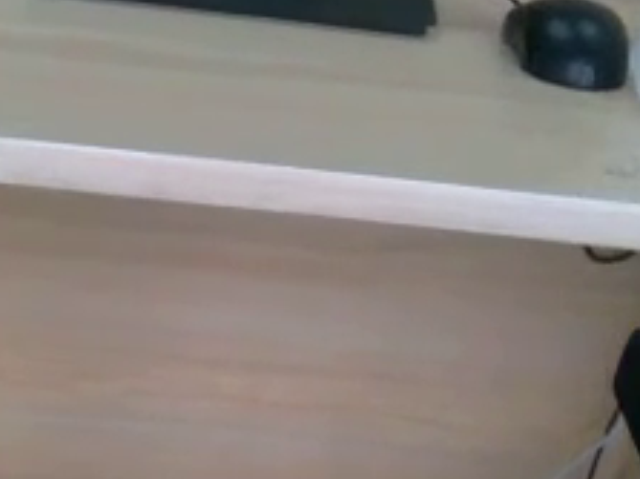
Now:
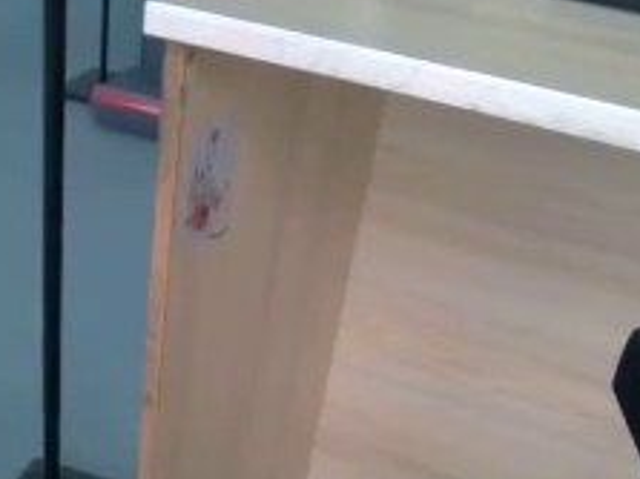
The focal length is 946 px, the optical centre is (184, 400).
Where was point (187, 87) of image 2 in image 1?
out of view
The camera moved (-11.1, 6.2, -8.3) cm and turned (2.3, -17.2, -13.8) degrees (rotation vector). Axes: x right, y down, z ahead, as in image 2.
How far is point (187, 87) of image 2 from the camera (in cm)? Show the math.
Same point in image 1: out of view, so can't triangulate
Estimated depth ≈ 54.2 cm
